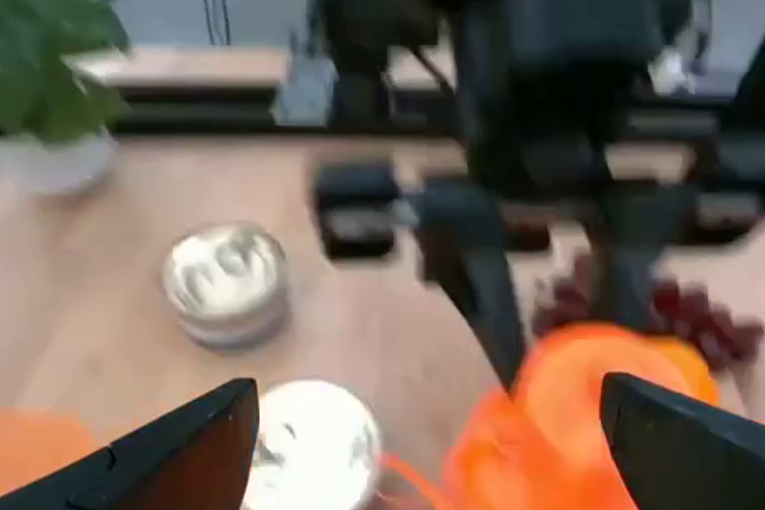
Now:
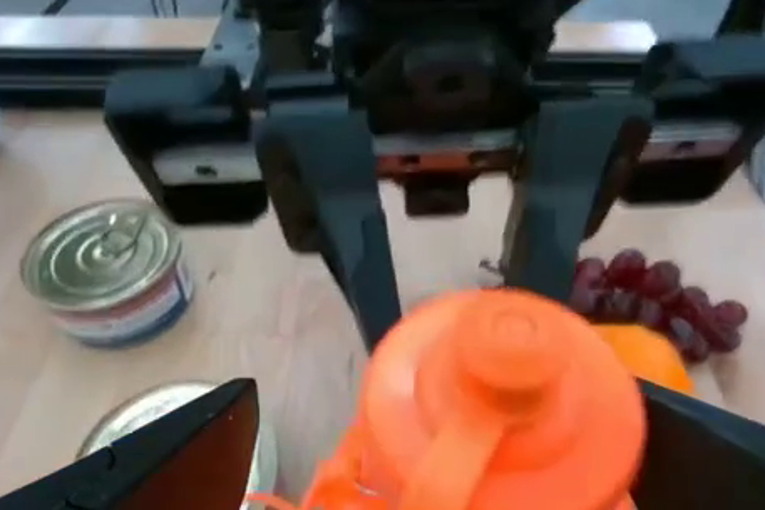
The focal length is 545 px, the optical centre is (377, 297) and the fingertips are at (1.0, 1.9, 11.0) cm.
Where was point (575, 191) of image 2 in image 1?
[644, 254]
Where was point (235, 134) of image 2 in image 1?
[383, 200]
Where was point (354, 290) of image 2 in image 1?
[488, 321]
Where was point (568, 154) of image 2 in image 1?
[638, 228]
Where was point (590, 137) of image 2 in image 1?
[653, 219]
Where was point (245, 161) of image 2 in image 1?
[388, 219]
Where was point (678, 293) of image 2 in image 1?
[707, 314]
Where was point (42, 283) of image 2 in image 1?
[177, 294]
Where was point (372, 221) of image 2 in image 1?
[502, 273]
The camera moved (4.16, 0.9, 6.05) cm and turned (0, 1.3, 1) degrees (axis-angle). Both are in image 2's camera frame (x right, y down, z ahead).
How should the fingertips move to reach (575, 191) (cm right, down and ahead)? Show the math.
In image 1: (644, 254)
Lens distortion: small
Corrected for the turn = (644, 254) rotated by (0, -1.3, -1) degrees = (628, 250)
Parallax in y = 250 - 191 = 59 px
Pixels from centre = 250 - 297 = -47 px
Depth = (focal length * move down - pixels from centre * move ahead) / parallax = (545 * 0.9 - (-47) * 6.05) / 59 = (490.5 - (-284.35)) / 59 = 774.85 / 59 = 13.1 cm
Right of the camera = (x - centre x) * depth / focal length = (575 - 377) * 13.1 / 545 = 4.8 cm
Down from the camera = (y - centre y) * depth / focal length = (191 - 297) * 13.1 / 545 = -2.5 cm
Offset = (right, down, depth) - fingertips = (4.8, -2.5, 13.1) - (1.0, 1.9, 11.0) = (3.8, -4.4, 2.1) cm
Between the fingers? no
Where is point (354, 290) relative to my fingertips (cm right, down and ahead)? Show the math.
In image 1: (488, 321)
Lens distortion: small
Corrected for the turn = (488, 321) rotated by (0, -1.3, -1) degrees = (476, 319)
Parallax in x = 476 - 354 = 122 px
Pixels from centre = 476 - 377 = 99 px
Depth = (focal length * move right - pixels from centre * move ahead) / parallax = (545 * 4.16 - 99 * 6.05) / 122 = (2267.2 - 598.95) / 122 = 1668.25 / 122 = 13.7 cm
Right of the camera = (x - centre x) * depth / focal length = (354 - 377) * 13.7 / 545 = -0.6 cm
Down from the camera = (y - centre y) * depth / focal length = (290 - 297) * 13.7 / 545 = -0.2 cm
Offset = (right, down, depth) - fingertips = (-0.6, -0.2, 13.7) - (1.0, 1.9, 11.0) = (-1.6, -2.1, 2.7) cm
Between the fingers? no
